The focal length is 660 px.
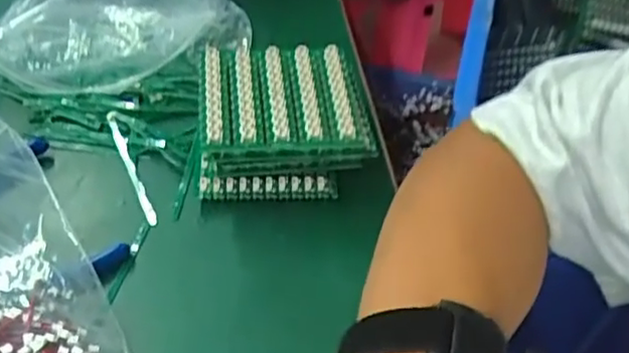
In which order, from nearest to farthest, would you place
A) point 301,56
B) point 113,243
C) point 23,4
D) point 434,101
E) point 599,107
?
point 599,107
point 113,243
point 301,56
point 23,4
point 434,101

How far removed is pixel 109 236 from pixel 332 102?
0.149 metres

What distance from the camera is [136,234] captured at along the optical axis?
14.45 inches

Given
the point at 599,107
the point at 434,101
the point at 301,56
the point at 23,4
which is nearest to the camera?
the point at 599,107

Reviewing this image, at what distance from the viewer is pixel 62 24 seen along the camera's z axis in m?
0.441

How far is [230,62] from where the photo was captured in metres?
0.398

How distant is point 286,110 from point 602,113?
6.31 inches

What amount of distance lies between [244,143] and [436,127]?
0.673 meters

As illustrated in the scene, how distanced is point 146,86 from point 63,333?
192 millimetres

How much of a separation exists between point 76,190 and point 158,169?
4.9 cm

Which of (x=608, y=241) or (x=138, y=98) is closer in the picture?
(x=608, y=241)

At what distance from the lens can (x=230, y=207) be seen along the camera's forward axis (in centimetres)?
37.8

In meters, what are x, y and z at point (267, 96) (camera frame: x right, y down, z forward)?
(-0.027, -0.046, 0.380)

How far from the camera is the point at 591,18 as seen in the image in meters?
0.870

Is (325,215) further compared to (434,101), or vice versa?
(434,101)

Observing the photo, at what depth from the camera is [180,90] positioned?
438mm

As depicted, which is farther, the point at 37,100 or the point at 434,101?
the point at 434,101

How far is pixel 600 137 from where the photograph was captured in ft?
0.977

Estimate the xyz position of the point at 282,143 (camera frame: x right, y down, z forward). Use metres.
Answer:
(-0.018, -0.018, 0.357)

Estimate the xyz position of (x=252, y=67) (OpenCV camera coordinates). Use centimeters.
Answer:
(-3.7, -6.5, 39.3)

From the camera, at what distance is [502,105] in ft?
1.098

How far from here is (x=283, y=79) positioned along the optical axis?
0.388 metres
